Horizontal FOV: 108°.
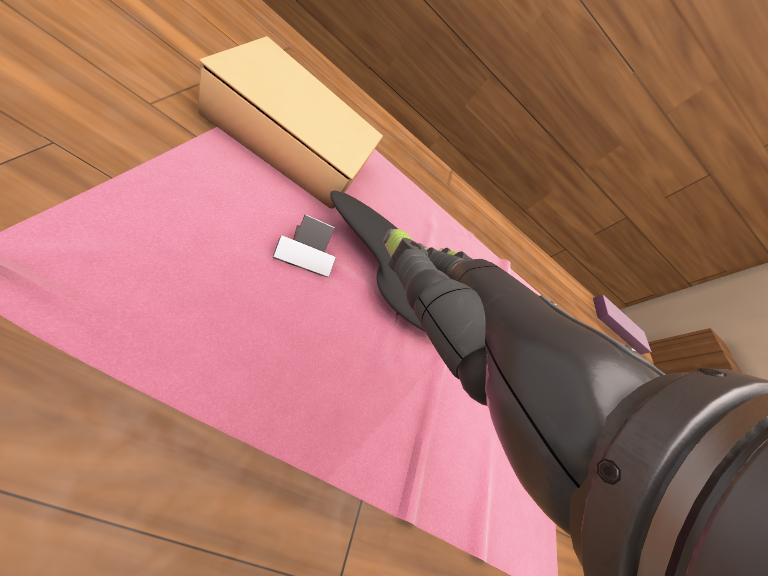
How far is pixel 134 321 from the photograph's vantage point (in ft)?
0.83

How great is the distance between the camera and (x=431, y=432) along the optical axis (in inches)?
14.15

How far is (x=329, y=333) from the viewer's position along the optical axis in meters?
0.35

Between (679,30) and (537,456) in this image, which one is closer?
(537,456)

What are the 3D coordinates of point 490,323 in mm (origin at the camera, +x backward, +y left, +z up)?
(-95, -36, -12)

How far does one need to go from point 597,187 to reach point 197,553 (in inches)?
64.43

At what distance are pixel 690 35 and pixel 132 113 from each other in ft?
4.80

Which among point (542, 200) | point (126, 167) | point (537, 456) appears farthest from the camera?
point (542, 200)

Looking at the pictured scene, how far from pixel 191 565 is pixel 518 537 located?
383 millimetres

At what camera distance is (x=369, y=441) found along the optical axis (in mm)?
322

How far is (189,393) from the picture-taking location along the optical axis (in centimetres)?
25.3

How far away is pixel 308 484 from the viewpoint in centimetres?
27.3

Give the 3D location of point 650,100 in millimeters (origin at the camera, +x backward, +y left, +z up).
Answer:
(-994, -943, 664)

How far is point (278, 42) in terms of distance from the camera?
564mm

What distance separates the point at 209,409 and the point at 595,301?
104.5cm

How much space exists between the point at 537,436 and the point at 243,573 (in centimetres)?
29.0

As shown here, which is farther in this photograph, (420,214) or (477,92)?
(477,92)

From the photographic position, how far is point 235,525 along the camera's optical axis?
0.765 feet

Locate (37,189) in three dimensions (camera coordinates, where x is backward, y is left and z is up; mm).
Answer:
(-257, 317, 90)

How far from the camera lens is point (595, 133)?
1107mm

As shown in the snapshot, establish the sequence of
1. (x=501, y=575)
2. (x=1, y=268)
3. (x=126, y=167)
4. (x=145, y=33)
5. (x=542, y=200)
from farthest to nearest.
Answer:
(x=542, y=200) > (x=145, y=33) > (x=501, y=575) > (x=126, y=167) > (x=1, y=268)

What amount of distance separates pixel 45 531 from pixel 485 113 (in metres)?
1.46

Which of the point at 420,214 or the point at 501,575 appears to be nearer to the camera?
the point at 501,575
